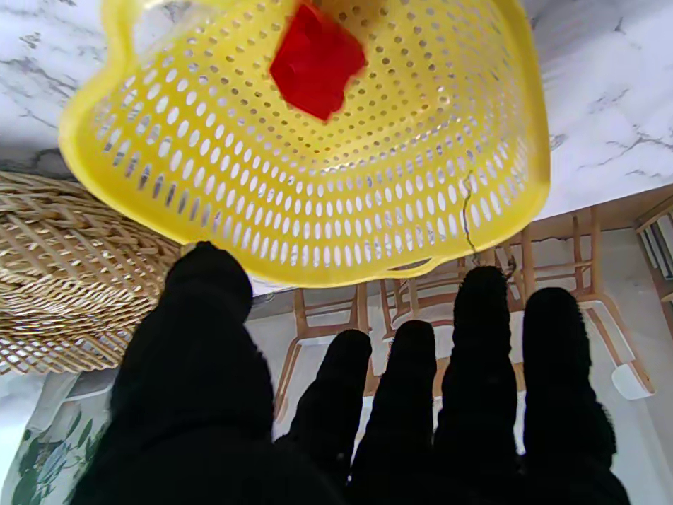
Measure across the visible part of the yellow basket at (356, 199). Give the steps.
Actual span: about 16.7 cm
Opposite edges: (60, 143), (548, 143)
Span in the image = 548 - 60 = 488 px
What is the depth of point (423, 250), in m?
0.22
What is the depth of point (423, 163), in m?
0.22
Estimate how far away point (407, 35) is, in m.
0.17
